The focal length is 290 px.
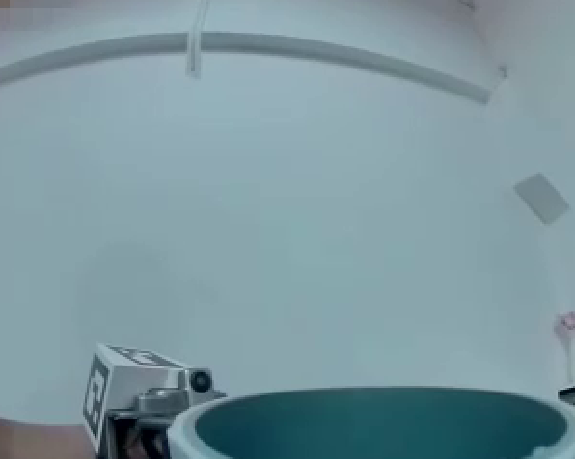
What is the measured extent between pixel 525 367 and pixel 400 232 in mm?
666

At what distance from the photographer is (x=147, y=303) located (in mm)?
695

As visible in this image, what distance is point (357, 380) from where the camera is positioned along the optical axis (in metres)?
0.654

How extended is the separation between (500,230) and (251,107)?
95.5 centimetres

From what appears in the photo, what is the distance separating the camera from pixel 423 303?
75.4 centimetres

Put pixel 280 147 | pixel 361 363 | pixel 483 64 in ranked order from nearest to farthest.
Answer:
pixel 361 363, pixel 280 147, pixel 483 64

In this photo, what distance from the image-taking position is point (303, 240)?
2.603ft

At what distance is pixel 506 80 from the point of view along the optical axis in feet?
3.715

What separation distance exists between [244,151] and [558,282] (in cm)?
126.0

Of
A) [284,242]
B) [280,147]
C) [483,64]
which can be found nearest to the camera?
[284,242]

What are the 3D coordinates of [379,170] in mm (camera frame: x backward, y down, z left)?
(-914, -196, -280)

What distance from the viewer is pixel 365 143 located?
3.120 ft

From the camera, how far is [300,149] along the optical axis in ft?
2.974

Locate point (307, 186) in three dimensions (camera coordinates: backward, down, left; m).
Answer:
(-0.860, -0.124, -0.055)

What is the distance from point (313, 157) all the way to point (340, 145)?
0.104 metres

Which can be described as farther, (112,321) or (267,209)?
(267,209)

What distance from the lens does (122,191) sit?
802mm

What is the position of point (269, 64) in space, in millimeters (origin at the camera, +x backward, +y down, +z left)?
(-1035, -573, 86)

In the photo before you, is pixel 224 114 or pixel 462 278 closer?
pixel 462 278

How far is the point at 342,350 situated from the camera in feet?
2.247

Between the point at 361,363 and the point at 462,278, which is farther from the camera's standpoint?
the point at 462,278

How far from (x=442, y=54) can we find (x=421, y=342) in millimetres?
1238

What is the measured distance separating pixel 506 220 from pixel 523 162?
0.282m
